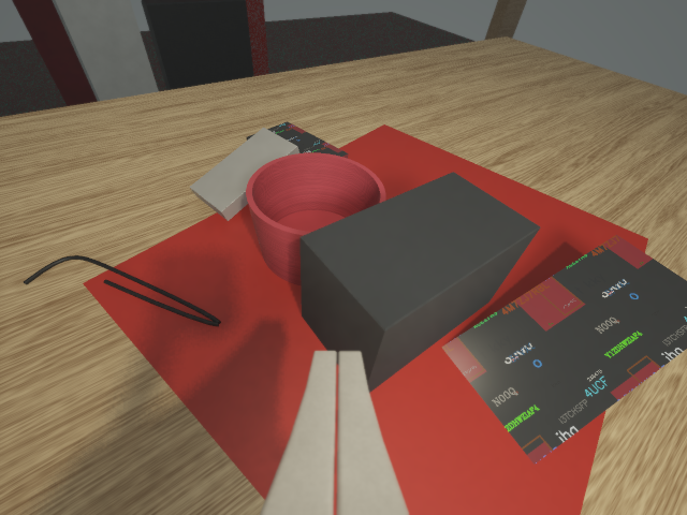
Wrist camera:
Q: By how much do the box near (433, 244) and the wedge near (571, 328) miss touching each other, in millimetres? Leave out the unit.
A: 5
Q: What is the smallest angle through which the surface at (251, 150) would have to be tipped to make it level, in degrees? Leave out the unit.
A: 18
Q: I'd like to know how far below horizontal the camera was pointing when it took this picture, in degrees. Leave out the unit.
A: 47
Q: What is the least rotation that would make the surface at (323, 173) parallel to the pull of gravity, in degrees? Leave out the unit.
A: 5
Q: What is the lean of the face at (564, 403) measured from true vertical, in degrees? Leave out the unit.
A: 74
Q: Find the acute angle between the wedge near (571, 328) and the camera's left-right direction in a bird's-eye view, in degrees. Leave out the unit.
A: 29
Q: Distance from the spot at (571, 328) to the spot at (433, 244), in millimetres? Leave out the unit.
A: 128
